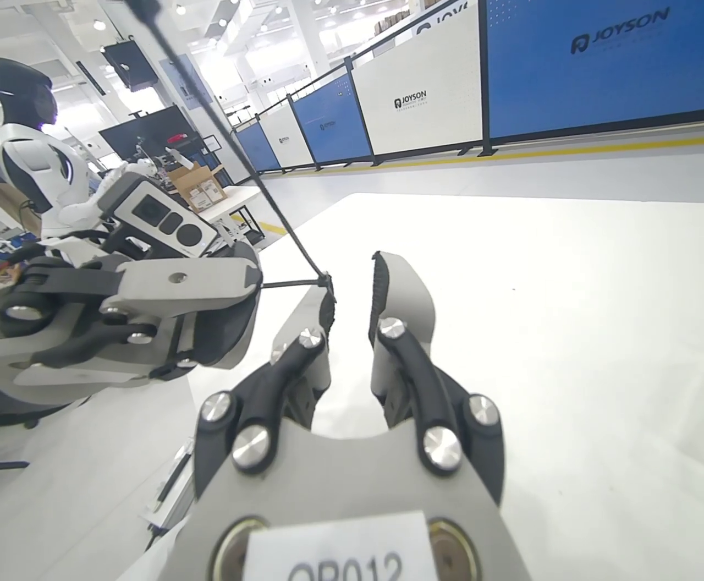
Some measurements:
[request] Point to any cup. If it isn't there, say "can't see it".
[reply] can't see it
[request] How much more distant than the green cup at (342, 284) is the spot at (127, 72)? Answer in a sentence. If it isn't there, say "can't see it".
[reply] can't see it
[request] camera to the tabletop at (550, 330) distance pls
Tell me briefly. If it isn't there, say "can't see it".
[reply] Looks like 24.8 cm.
